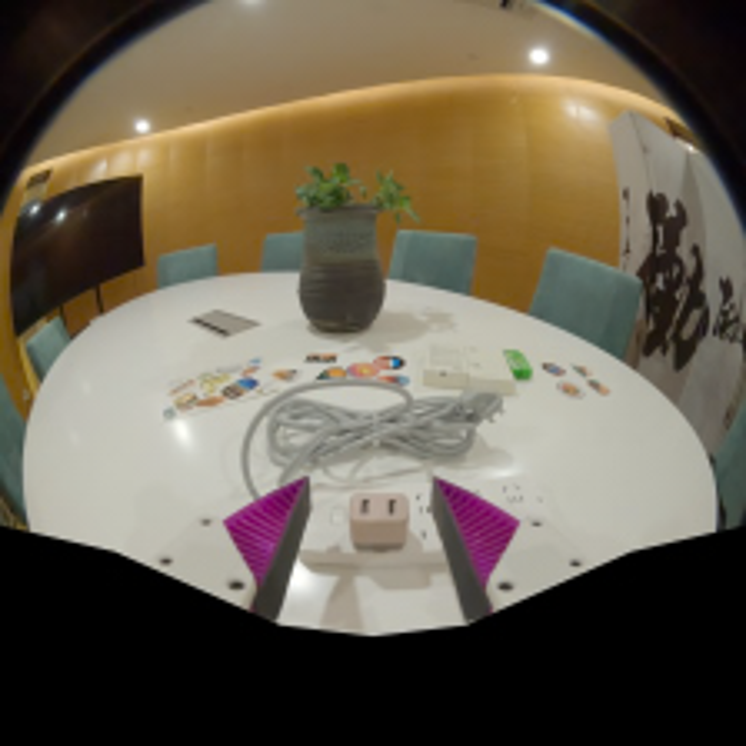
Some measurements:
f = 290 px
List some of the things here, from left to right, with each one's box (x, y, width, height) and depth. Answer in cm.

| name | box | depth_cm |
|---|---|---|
| teal chair | [157, 243, 59, 47] | 154.3 |
| gray notebook | [193, 310, 67, 26] | 72.3 |
| gray coiled cable | [240, 380, 263, 120] | 34.0 |
| teal chair | [260, 230, 43, 43] | 168.4 |
| green object | [296, 163, 124, 60] | 48.6 |
| dark ceramic vase | [300, 206, 86, 127] | 56.4 |
| colorful sticker | [346, 363, 34, 17] | 49.6 |
| teal chair | [390, 230, 86, 63] | 136.1 |
| white power strip | [423, 343, 93, 53] | 44.6 |
| green object | [503, 350, 30, 30] | 46.4 |
| teal chair | [530, 250, 113, 110] | 85.3 |

